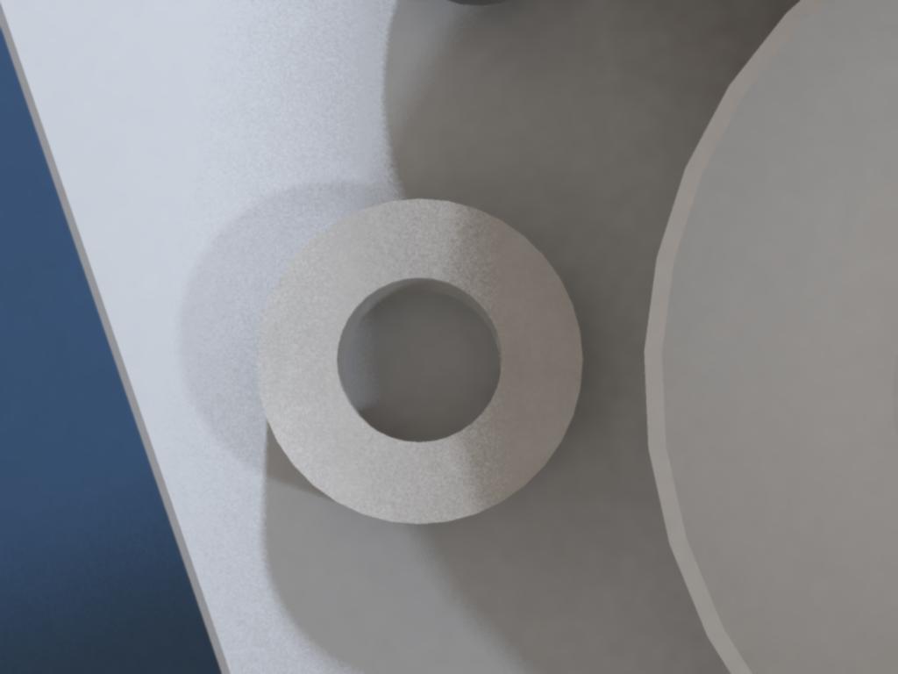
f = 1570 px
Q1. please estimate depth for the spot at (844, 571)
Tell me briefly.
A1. Somewhere near 30.3 centimetres.

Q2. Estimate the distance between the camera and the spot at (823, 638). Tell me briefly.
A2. 29.1 centimetres or so.

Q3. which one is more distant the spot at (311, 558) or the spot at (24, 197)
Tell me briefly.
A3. My answer is the spot at (24, 197).

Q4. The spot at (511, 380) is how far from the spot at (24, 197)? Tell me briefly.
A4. They're about 103.1 centimetres apart.

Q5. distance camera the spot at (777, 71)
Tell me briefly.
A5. Estimated at 27.7 centimetres.

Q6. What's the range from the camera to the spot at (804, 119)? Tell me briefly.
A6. I'd say 29.4 centimetres.

